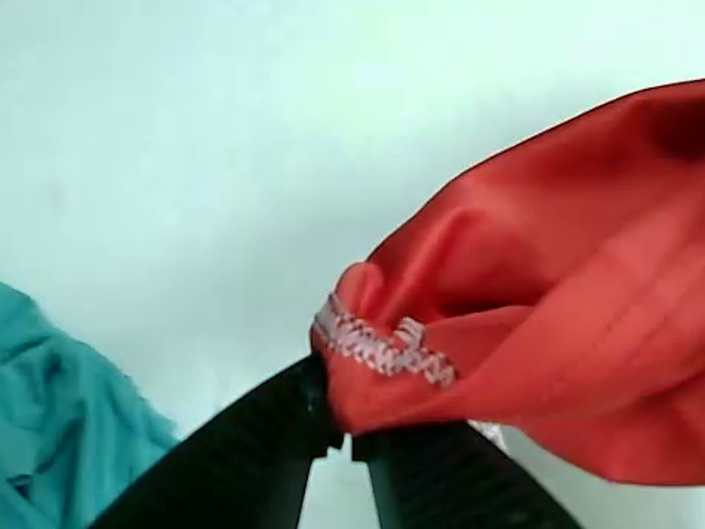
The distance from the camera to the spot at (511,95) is 36 centimetres.
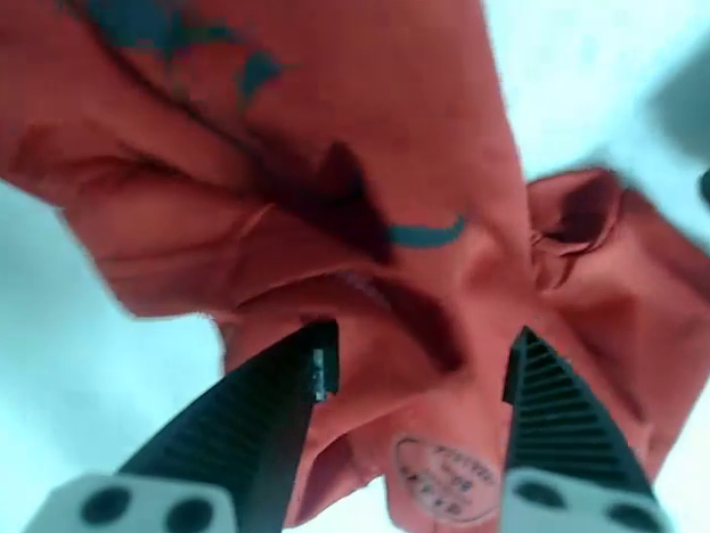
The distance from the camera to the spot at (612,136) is 17 centimetres.
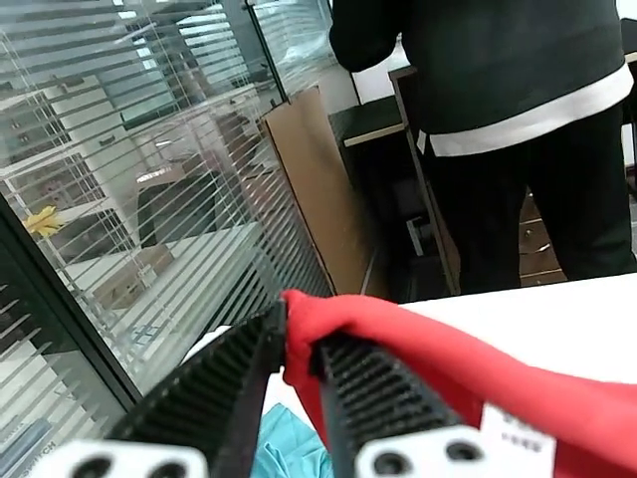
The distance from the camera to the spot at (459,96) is 76 centimetres.
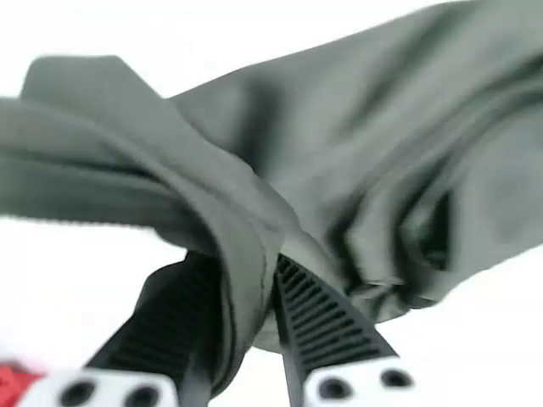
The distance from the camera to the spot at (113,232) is 19 centimetres.
